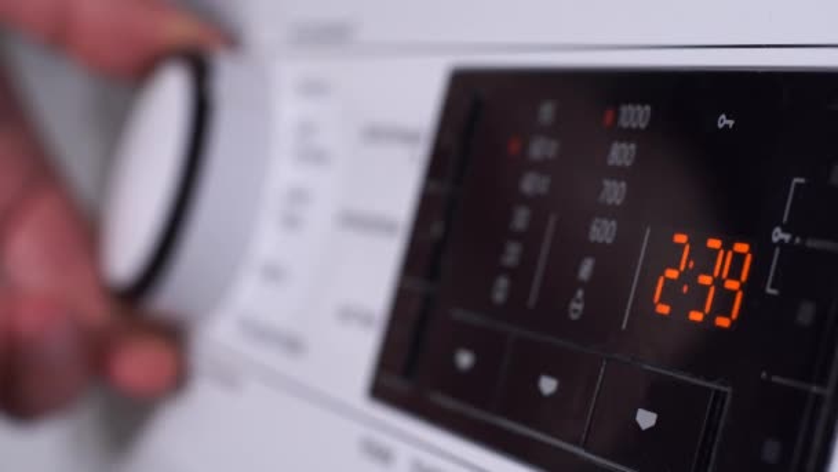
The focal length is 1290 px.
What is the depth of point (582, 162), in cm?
23.4
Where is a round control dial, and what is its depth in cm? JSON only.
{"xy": [188, 184], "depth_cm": 28.1}
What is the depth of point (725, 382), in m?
0.21
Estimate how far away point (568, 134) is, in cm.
23.7
